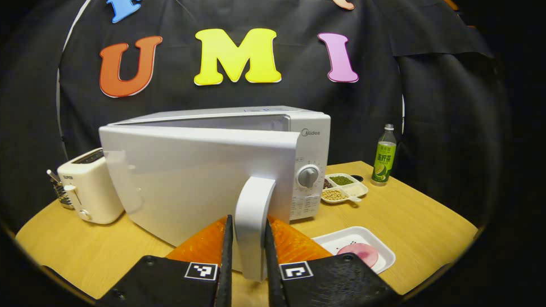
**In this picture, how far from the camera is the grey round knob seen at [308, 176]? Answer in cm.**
about 28.8 cm

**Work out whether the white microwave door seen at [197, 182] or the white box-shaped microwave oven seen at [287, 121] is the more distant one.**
the white box-shaped microwave oven

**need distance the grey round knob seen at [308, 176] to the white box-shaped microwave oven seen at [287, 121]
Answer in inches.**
about 4.2 in

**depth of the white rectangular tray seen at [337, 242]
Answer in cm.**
about 28.3 cm

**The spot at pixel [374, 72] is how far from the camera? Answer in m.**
about 0.686 m

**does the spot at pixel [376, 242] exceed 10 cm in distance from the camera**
yes

